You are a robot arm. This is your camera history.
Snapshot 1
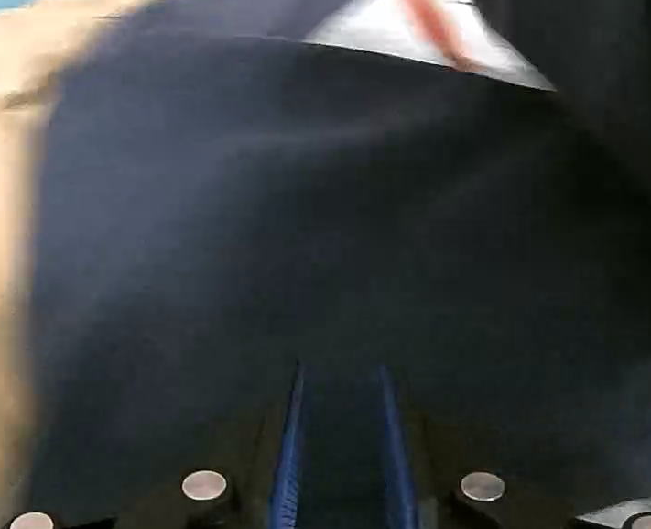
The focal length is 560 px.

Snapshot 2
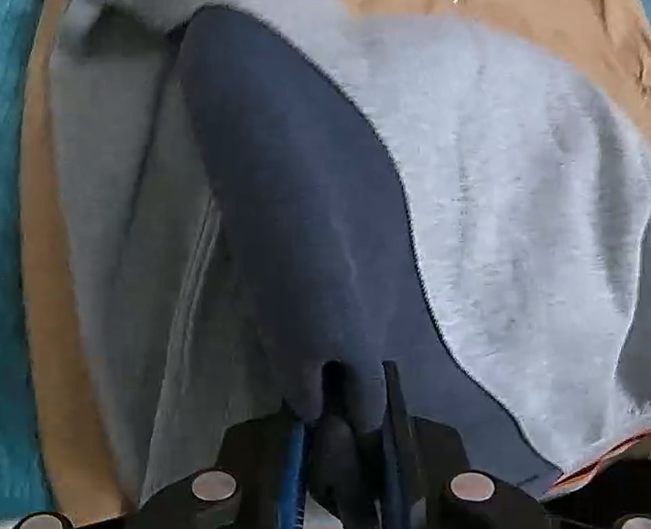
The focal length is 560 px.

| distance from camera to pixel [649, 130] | 43.8 centimetres |
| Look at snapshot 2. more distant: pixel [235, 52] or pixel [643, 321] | pixel [643, 321] |
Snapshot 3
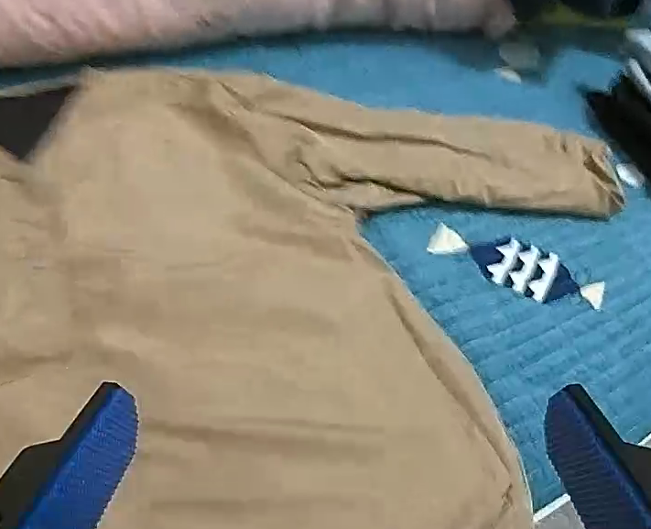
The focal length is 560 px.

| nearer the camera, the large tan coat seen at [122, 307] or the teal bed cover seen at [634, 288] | the large tan coat |
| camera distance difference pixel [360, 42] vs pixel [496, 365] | 27.9 centimetres |
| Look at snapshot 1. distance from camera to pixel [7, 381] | 13.5 centimetres |
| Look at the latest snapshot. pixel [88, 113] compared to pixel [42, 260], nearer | pixel [42, 260] |
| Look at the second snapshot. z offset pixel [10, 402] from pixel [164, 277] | 2.5 centimetres |
